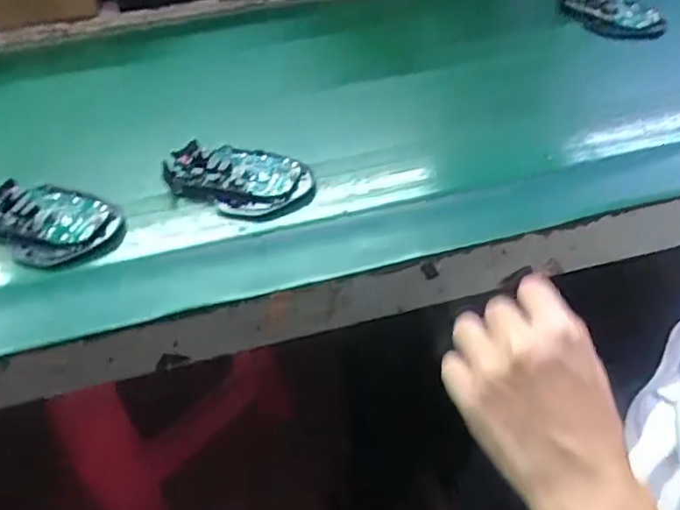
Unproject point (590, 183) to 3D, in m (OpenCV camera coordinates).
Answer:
(0.183, -0.052, 0.445)

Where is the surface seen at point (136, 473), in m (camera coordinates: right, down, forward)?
(-0.338, 0.362, 1.019)

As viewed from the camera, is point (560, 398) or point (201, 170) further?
point (201, 170)

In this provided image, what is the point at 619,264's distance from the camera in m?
0.470

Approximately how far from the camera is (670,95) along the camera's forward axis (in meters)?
0.640

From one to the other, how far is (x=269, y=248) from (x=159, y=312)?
0.080 m

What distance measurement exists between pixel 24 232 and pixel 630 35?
659 millimetres

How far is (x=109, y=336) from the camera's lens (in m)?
0.380

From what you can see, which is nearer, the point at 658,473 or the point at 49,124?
the point at 658,473

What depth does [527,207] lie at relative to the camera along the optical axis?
0.425 metres

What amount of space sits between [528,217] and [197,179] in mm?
247

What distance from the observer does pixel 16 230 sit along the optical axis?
1.452 ft

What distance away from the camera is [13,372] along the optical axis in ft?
1.262

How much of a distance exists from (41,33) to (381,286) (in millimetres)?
665

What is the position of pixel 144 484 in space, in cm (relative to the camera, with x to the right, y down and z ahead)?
(-32.7, 38.3, 102.7)

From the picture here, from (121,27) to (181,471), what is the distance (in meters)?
0.711

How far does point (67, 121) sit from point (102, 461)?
0.534 m

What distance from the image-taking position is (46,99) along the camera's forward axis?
78.1 cm

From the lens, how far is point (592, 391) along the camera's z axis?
297mm

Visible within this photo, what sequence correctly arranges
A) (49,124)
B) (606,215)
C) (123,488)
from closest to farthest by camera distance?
1. (606,215)
2. (49,124)
3. (123,488)

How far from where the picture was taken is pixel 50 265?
0.427m

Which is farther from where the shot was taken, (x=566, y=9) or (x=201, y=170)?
(x=566, y=9)

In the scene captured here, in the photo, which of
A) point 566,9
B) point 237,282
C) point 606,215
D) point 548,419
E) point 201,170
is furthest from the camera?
point 566,9
